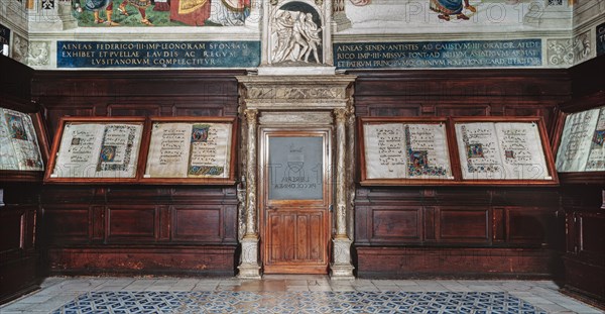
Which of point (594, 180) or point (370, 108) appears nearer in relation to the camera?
point (594, 180)

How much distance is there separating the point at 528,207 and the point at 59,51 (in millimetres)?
6839

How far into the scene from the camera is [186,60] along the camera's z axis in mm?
5844

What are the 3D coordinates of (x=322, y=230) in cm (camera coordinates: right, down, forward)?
(27, 102, 568)

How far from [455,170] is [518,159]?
2.87ft

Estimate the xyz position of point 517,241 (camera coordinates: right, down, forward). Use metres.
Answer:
(2.85, 1.12, 5.41)

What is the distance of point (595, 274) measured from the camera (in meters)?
4.39

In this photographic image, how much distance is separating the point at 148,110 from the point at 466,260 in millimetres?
4821

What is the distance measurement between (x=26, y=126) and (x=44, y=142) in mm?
304

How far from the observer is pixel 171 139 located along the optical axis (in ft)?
18.5

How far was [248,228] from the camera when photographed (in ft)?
18.3

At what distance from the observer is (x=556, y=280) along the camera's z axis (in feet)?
17.4

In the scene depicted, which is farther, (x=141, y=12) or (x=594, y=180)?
(x=141, y=12)

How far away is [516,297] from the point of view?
14.8 ft

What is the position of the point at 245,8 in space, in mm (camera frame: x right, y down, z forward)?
(-821, -2135, 5895)

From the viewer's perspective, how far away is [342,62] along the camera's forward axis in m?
5.84

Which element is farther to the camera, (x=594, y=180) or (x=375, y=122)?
(x=375, y=122)

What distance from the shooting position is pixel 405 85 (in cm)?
579

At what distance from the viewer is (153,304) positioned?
4.19 m

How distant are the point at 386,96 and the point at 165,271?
12.6ft

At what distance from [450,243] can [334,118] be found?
2286 mm
